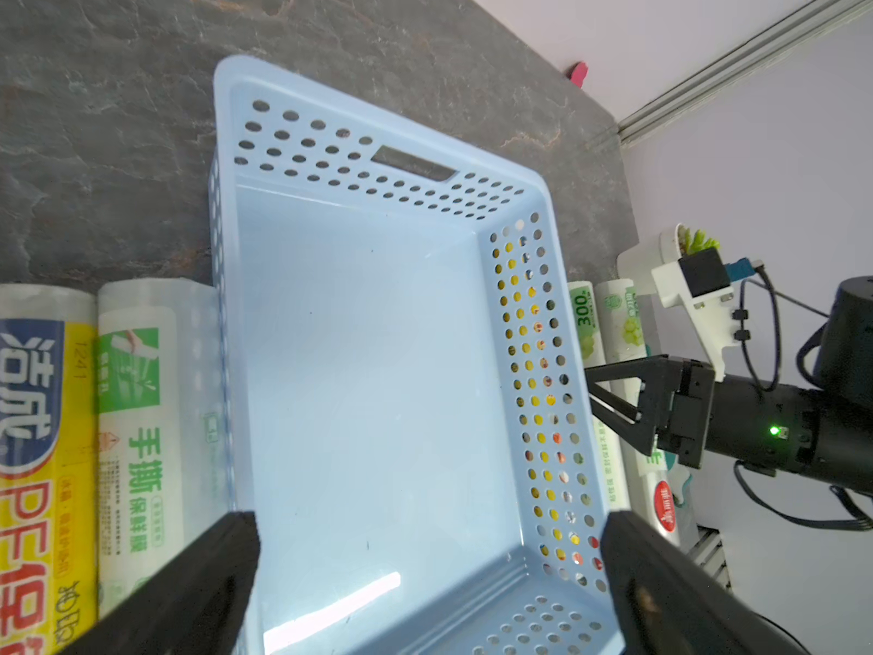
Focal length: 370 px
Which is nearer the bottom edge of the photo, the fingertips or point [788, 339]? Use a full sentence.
The fingertips are closer to the bottom edge than point [788, 339].
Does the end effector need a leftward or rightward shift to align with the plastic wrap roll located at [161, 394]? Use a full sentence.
To reach the plastic wrap roll located at [161, 394], the hand has to go left.
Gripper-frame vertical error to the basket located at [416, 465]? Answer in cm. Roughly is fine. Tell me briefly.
Shift 13 cm down.
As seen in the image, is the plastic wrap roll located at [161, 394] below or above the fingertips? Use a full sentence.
The plastic wrap roll located at [161, 394] appears above the fingertips in the image.
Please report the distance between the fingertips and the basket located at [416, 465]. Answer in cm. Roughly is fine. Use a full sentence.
From the fingertips, the distance to the basket located at [416, 465] comes to 19 cm.
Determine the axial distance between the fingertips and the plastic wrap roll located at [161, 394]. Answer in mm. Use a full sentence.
To be level with the plastic wrap roll located at [161, 394], the gripper must still advance 62 mm.
